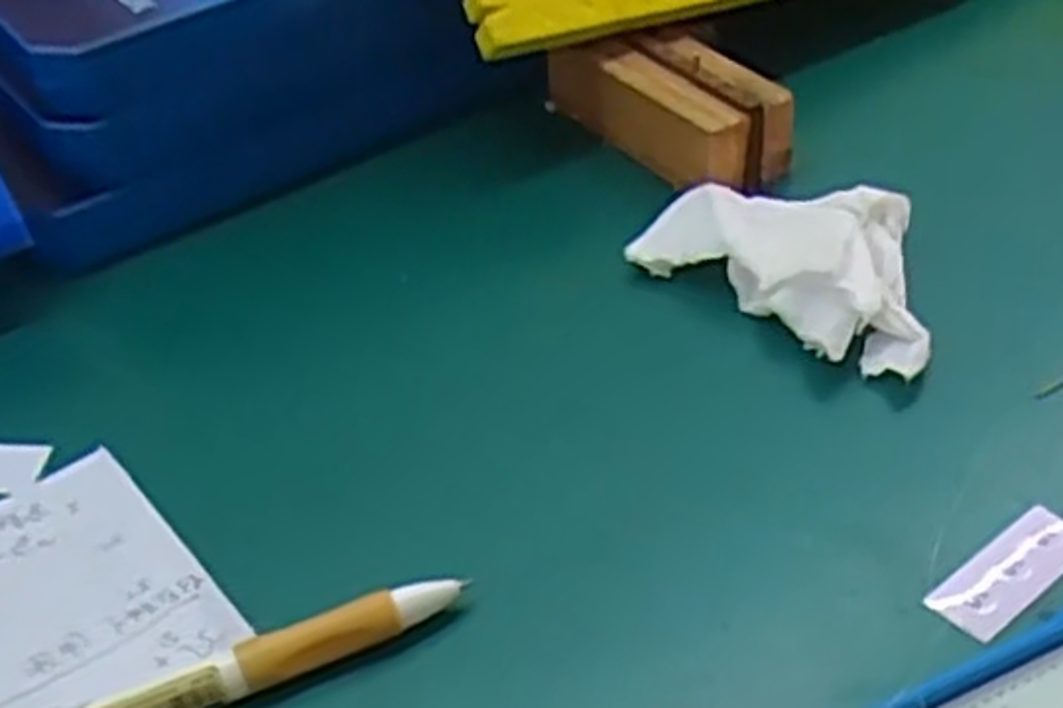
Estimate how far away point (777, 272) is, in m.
0.370
